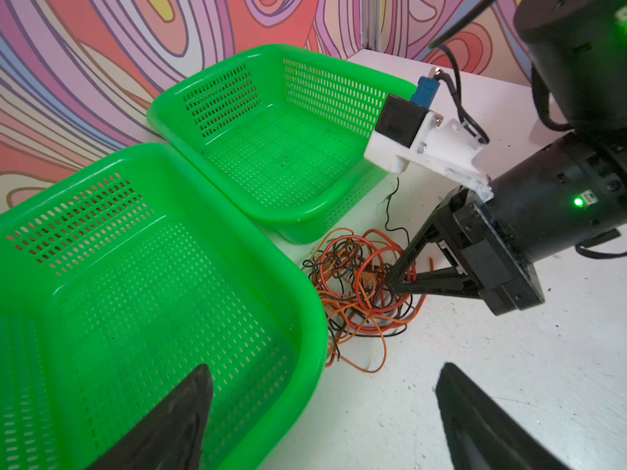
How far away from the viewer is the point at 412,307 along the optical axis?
270 millimetres

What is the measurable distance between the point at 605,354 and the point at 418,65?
1.806 feet

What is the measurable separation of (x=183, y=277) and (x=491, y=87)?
591 mm

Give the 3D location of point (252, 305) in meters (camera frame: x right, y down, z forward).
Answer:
(-0.067, 0.074, 0.298)

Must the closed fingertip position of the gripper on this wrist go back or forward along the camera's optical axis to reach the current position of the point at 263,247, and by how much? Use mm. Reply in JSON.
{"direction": "forward", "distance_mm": 129}

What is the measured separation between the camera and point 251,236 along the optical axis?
0.233 m

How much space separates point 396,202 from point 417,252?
0.536 feet

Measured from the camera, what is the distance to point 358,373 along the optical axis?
0.812ft

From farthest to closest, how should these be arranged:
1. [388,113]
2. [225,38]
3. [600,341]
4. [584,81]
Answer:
[225,38] → [600,341] → [388,113] → [584,81]

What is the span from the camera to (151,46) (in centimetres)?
40.3

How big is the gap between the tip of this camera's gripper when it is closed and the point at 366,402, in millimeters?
172

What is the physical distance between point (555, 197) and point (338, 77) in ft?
1.143

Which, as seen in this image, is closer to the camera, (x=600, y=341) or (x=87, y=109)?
(x=600, y=341)

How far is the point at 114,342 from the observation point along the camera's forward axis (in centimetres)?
30.4

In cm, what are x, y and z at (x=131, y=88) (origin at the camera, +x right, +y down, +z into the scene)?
(-27.8, -20.9, 41.0)

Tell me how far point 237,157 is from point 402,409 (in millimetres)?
414

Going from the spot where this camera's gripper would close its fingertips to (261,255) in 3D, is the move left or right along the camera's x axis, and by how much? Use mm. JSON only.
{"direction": "left", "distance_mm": 47}

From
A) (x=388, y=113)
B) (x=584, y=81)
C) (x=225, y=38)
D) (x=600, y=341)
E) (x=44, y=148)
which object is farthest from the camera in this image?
(x=225, y=38)

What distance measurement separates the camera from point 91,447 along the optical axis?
246mm

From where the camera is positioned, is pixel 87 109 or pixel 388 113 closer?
pixel 388 113

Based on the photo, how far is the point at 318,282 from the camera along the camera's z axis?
11.88 inches

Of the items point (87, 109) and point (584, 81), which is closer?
point (584, 81)

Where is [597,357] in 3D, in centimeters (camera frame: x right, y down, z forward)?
(25.1, 10.1, 22.2)

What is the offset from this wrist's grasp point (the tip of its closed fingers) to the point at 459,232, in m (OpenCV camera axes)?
(0.092, -0.051, 0.073)

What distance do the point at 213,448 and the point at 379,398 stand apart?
0.489 feet

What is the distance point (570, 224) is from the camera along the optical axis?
0.141m

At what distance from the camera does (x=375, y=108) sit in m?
0.379
